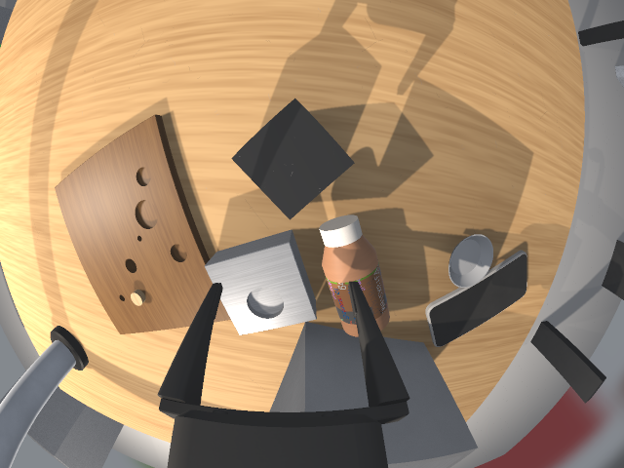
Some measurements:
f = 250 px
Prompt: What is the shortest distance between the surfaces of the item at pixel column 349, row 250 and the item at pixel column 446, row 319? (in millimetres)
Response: 53

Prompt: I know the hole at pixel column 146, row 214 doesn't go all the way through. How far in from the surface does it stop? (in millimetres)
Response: 4

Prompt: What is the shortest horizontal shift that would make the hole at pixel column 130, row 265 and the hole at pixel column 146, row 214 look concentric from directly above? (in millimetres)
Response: 62

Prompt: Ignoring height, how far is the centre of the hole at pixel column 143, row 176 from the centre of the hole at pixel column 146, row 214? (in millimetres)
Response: 34

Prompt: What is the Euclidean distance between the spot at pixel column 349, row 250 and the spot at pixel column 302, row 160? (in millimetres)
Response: 71

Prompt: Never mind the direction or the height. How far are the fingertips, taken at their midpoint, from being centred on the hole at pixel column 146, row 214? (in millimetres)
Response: 136

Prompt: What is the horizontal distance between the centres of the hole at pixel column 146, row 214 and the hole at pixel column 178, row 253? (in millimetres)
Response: 47

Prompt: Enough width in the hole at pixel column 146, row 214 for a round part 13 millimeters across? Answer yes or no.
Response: yes

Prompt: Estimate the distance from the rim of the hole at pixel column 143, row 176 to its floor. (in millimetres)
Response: 4

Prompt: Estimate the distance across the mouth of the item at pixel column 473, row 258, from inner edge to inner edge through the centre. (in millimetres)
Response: 54

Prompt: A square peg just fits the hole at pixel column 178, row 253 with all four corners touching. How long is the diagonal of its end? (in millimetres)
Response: 18

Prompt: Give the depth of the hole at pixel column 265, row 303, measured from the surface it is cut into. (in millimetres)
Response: 6

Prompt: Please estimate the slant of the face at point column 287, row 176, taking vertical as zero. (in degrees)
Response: 90

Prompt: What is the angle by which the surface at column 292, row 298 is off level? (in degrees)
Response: 0

